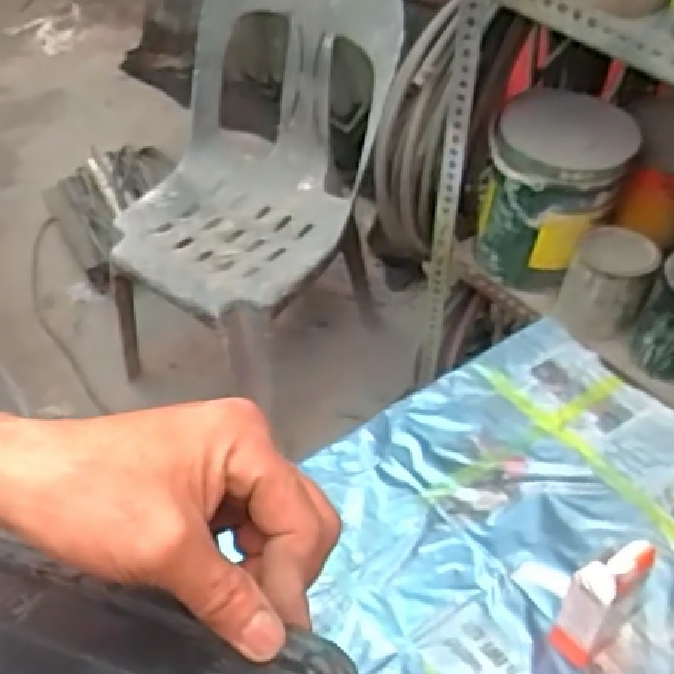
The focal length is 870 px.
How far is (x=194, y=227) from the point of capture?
1548 millimetres

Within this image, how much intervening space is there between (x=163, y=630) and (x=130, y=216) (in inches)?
51.55

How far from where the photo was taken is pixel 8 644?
1.115ft

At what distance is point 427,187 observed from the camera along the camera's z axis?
122.5 cm

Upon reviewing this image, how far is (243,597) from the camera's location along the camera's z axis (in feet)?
1.005

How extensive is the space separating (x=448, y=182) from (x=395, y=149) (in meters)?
0.093

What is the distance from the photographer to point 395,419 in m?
0.984

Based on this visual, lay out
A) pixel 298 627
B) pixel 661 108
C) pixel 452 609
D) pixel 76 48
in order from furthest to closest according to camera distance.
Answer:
pixel 76 48
pixel 661 108
pixel 452 609
pixel 298 627

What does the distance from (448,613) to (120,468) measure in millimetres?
599

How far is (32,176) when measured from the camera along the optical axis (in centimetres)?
214.6

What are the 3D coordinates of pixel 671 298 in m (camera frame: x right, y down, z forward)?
(0.377, -0.038, 1.078)

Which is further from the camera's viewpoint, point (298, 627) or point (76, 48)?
point (76, 48)

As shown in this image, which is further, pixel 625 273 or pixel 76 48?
pixel 76 48

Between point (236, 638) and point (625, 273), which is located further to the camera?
point (625, 273)

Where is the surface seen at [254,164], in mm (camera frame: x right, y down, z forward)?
(-158, -313, 1656)

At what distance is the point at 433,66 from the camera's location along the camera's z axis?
113.1 cm

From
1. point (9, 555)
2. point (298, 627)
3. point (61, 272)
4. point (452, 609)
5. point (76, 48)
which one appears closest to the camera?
point (298, 627)

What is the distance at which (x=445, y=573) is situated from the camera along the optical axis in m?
0.848

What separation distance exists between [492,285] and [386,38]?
0.411 m

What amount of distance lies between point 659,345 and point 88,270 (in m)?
1.237

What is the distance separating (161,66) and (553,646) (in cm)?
198.8

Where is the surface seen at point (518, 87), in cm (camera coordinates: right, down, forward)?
(23.7, -33.1, 128.0)

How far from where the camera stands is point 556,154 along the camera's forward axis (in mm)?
1106
